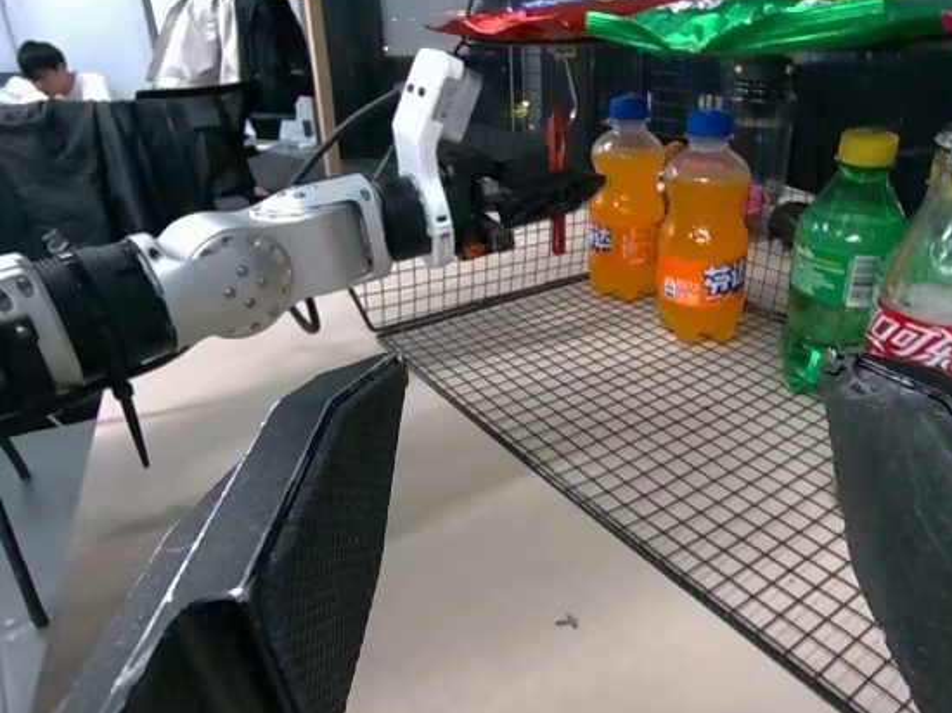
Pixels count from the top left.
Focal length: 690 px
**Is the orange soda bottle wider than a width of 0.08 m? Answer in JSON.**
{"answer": false}

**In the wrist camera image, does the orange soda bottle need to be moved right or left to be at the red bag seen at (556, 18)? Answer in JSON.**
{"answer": "left"}

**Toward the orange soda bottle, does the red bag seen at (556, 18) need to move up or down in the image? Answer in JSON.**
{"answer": "down"}

